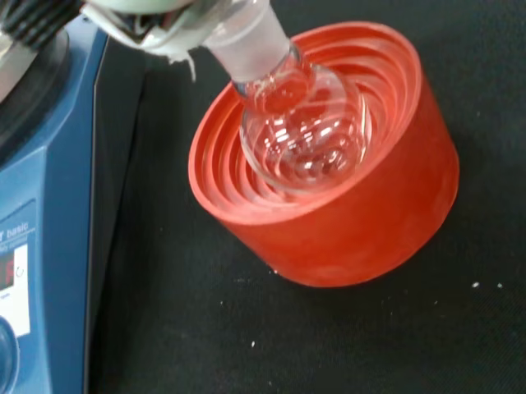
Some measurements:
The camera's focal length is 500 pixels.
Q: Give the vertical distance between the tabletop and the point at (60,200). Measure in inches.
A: Its height is 1.8 inches.
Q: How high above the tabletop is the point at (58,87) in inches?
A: It's 2.3 inches up.
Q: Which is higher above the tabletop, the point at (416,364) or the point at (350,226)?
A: It's the point at (350,226).
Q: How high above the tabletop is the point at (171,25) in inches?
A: Its height is 4.2 inches.
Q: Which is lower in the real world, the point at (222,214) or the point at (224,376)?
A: It's the point at (224,376).
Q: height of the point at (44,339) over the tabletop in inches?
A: Its height is 1.3 inches.
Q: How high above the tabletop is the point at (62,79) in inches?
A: It's 2.3 inches up.
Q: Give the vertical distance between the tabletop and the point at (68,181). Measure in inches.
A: Its height is 1.8 inches.
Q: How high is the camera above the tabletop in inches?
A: The camera is at 6.3 inches.
